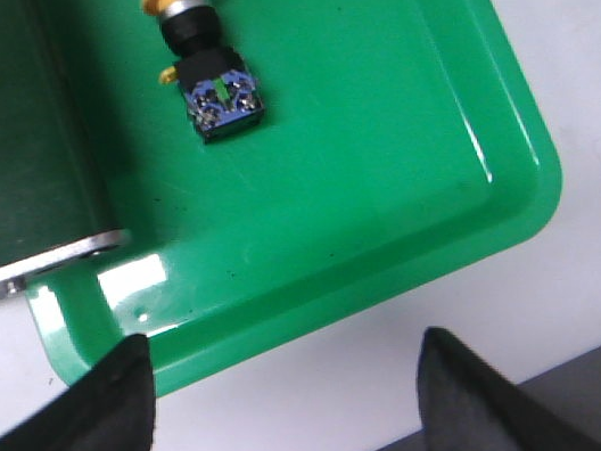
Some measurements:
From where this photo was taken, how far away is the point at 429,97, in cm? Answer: That's 31.8cm.
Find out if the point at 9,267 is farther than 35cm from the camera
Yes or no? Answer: No.
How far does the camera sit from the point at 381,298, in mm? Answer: Around 267mm.
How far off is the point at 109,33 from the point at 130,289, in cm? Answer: That's roughly 13.7cm.
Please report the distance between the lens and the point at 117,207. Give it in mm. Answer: Maybe 285mm.
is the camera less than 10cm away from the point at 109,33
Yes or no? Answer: No.
